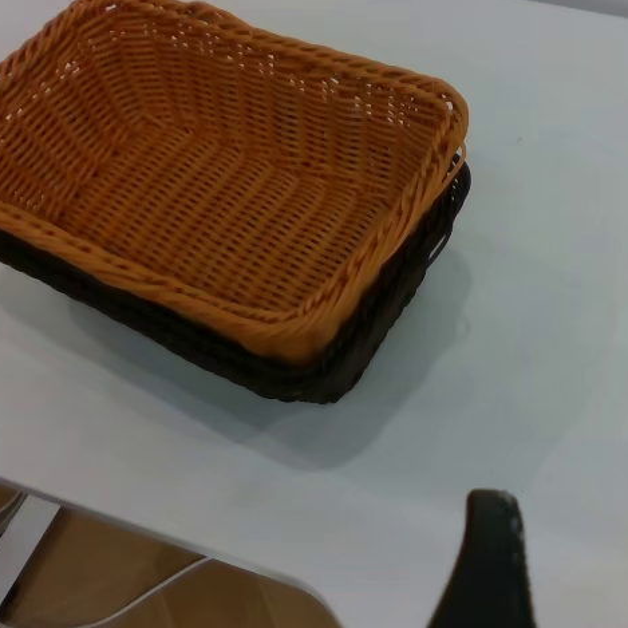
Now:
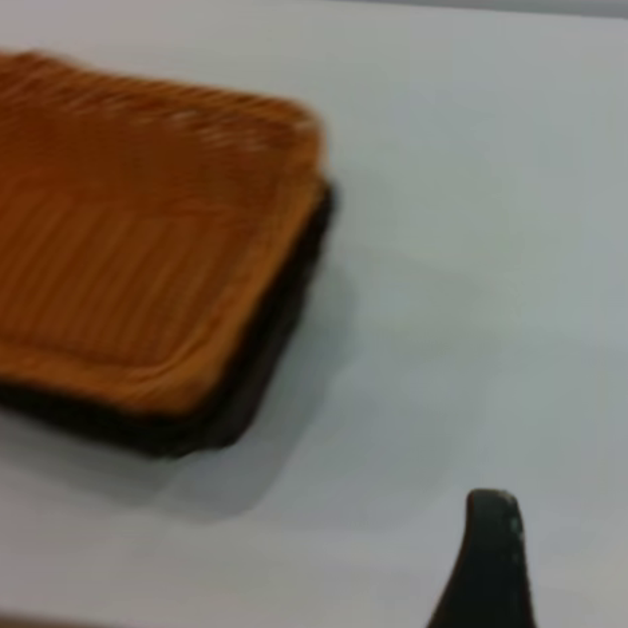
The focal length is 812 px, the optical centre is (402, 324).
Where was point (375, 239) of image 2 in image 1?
[493, 225]
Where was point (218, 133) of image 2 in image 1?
[365, 102]
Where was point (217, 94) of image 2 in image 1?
[370, 65]
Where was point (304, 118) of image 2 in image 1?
[450, 99]
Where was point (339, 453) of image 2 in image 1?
[432, 425]
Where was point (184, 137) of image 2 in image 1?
[331, 102]
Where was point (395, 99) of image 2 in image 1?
[531, 91]
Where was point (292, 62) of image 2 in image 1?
[435, 43]
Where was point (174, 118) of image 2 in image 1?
[325, 83]
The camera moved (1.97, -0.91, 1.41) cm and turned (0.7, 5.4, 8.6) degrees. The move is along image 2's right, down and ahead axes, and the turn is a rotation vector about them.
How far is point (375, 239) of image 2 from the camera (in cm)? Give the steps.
Match in image 1: (493, 225)
Lens distortion: small
Corrected for the turn = (493, 225) rotated by (-0.7, -5.4, -8.6) degrees = (401, 229)
Parallax in x = 401 - 375 = 26 px
Pixels from centre = 401 - 402 = -1 px
Depth = (focal length * move right - pixels from centre * move ahead) / parallax = (812 * 1.97 - (-1) * 1.41) / 26 = (1599.64 - (-1.41)) / 26 = 1601.05 / 26 = 61.6 cm
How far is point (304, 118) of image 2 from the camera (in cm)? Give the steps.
Match in image 1: (450, 99)
Lens distortion: small
Corrected for the turn = (450, 99) rotated by (-0.7, -5.4, -8.6) degrees = (340, 111)
Parallax in x = 340 - 304 = 36 px
Pixels from centre = 340 - 402 = -62 px
Depth = (focal length * move right - pixels from centre * move ahead) / parallax = (812 * 1.97 - (-62) * 1.41) / 36 = (1599.64 - (-87.42)) / 36 = 1687.06 / 36 = 46.9 cm
